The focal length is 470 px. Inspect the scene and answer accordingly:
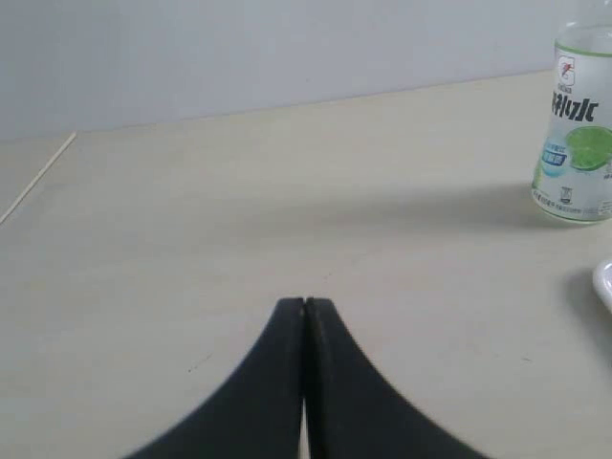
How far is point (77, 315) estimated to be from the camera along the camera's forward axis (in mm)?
384

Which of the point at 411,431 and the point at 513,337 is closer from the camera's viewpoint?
the point at 411,431

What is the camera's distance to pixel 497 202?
0.425 metres

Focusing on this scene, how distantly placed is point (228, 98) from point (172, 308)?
0.375 m

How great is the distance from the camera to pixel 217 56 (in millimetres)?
631

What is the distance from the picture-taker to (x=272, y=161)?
1.800 ft

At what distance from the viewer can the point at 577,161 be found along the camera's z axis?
0.361 metres

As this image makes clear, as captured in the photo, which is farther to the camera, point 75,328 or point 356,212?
point 356,212

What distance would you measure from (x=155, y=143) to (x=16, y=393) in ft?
1.227

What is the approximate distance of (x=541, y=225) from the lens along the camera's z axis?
0.392 m

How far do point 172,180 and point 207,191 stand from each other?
58mm

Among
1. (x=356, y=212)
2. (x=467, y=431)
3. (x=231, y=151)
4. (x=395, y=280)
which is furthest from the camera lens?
(x=231, y=151)

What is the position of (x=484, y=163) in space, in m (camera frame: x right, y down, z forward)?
(0.183, -0.046, 0.481)

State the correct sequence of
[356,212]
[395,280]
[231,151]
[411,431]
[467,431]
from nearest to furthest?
1. [411,431]
2. [467,431]
3. [395,280]
4. [356,212]
5. [231,151]

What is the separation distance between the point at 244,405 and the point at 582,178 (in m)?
0.373

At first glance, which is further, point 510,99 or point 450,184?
point 510,99

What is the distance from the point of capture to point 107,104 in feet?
2.201

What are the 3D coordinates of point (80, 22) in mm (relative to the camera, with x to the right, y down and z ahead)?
(-283, -235, 602)

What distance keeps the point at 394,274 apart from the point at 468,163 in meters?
0.179

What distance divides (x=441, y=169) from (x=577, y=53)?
17.6 cm

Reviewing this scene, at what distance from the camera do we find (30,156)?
2.156 feet

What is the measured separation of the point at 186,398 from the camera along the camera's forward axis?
30.6cm

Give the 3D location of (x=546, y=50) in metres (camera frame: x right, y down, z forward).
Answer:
(0.320, -0.209, 0.629)
